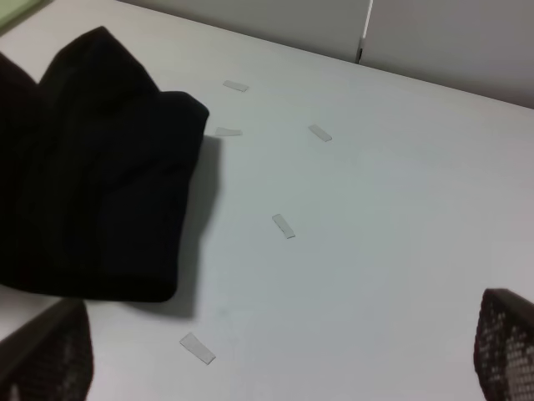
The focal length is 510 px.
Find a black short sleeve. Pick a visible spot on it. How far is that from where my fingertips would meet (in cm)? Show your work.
Where the fingertips would meet: pixel (279, 327), depth ~ 12.0 cm
Black short sleeve: pixel (93, 185), depth ~ 44.1 cm
Ahead = object depth - fingertip depth = 44.1 - 12.0 = 32.1 cm
Right of the fingertips ~ -15.4 cm
Down from the fingertips ~ -4.4 cm
Total distance = sqrt(ahead**2 + right**2 + down**2) = sqrt(32.1**2 + (-15.4)**2 + (-4.4)**2) = 35.9 cm
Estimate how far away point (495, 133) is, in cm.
61.4
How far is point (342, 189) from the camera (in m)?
0.53
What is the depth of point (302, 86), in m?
0.65
